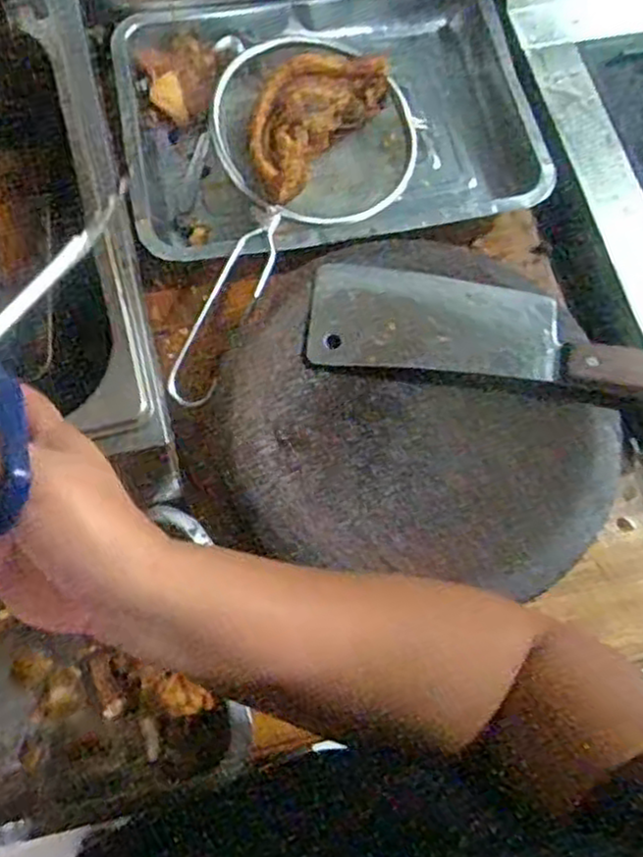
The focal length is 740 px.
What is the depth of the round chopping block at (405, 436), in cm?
54.0
